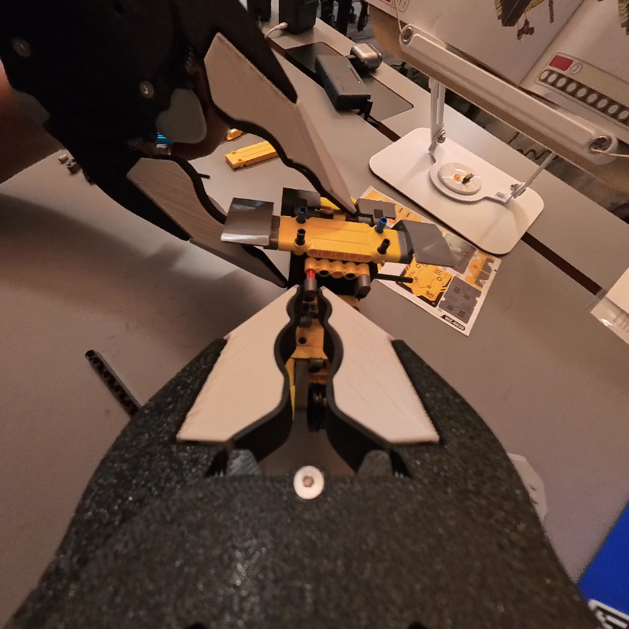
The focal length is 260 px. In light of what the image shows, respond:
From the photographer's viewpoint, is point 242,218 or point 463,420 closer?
point 463,420

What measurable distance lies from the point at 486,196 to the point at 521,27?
0.624 feet

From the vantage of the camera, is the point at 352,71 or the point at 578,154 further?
the point at 352,71

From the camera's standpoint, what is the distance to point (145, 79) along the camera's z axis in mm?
114

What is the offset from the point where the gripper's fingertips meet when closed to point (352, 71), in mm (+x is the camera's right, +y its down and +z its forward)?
(64, -399, 297)

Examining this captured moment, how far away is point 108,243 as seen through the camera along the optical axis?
27.3 cm

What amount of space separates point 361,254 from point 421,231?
4.1 centimetres

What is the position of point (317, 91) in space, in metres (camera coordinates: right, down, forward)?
(0.006, -0.381, 0.450)

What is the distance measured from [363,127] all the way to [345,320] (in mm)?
439

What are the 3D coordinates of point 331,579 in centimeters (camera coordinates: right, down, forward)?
(0.3, 4.1, 4.1)

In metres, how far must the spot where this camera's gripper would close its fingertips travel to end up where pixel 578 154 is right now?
0.252

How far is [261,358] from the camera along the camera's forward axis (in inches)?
3.43

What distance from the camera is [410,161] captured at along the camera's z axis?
0.390 metres

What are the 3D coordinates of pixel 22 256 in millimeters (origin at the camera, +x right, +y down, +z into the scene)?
(-282, -56, 255)

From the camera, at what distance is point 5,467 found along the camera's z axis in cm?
18.5

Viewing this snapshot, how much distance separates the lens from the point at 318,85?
18.04 inches

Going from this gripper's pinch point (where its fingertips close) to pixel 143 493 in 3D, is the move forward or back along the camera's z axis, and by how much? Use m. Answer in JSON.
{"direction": "back", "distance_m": 0.099}

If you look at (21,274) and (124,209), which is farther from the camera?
(124,209)

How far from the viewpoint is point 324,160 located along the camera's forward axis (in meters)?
0.145

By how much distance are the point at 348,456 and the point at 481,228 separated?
371 mm

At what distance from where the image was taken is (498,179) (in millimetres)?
393

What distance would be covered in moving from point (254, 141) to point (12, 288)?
0.321 metres

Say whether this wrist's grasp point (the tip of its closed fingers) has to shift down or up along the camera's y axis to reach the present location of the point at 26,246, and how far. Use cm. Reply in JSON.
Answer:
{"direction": "up", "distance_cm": 5.3}

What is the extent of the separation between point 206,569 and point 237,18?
0.181m

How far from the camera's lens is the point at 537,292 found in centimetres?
31.2

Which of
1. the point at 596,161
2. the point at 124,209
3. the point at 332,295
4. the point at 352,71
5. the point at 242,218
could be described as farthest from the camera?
the point at 352,71

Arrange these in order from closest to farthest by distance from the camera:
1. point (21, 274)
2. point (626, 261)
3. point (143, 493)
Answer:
point (143, 493) < point (21, 274) < point (626, 261)
